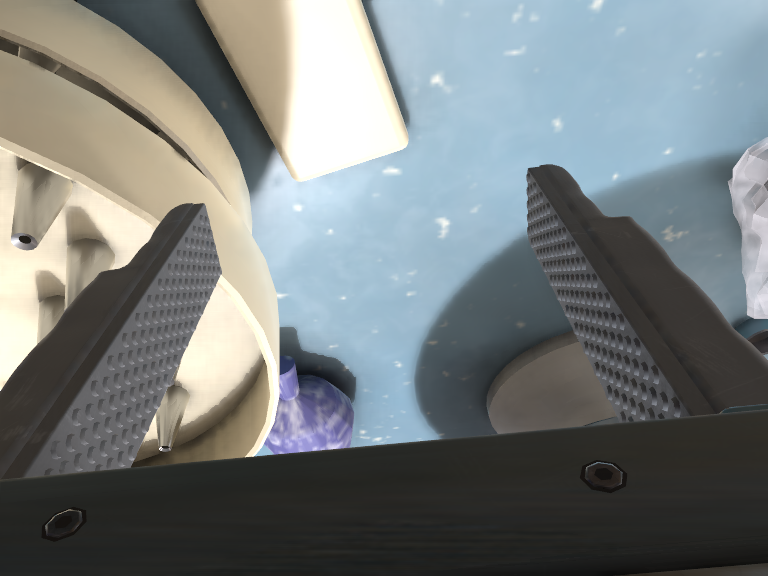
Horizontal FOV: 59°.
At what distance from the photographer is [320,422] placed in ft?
1.679

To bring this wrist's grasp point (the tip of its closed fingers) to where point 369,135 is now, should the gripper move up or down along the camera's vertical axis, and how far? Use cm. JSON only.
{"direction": "up", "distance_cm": 6.1}

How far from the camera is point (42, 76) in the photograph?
8.53 inches

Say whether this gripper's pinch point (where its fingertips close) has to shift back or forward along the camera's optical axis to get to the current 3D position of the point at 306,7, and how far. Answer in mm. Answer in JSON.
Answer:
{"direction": "forward", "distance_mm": 99}

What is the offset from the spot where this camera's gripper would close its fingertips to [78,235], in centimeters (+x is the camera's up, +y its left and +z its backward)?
(0.1, 11.8, -6.4)

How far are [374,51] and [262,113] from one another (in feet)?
0.214

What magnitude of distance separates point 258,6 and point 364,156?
0.098m

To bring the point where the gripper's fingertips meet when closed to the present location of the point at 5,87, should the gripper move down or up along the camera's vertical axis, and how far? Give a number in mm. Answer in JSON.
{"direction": "up", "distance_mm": 40}

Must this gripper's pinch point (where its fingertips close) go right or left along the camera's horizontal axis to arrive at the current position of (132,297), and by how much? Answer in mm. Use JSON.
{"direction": "left", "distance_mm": 51}

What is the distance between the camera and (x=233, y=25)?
30.9 centimetres

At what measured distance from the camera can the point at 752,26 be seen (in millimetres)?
354

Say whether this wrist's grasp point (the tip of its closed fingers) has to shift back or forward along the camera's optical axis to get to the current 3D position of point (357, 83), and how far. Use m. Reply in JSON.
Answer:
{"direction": "forward", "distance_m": 0.130}

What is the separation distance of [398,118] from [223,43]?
0.096 m

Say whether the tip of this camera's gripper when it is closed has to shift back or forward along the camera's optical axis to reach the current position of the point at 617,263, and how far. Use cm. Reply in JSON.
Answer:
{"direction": "back", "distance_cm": 7.0}

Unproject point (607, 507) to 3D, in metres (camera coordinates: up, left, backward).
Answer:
(-0.022, -0.022, -0.068)

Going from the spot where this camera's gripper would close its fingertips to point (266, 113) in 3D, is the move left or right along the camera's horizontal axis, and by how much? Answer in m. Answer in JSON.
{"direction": "left", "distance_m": 0.055}

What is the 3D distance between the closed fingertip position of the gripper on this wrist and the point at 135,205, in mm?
75

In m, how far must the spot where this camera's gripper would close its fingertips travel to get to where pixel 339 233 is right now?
0.229

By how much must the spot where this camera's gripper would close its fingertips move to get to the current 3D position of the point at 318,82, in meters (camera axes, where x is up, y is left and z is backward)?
(0.081, 0.028, -0.127)

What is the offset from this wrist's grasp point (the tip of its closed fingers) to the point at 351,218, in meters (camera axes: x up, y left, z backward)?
(0.023, 0.016, -0.218)
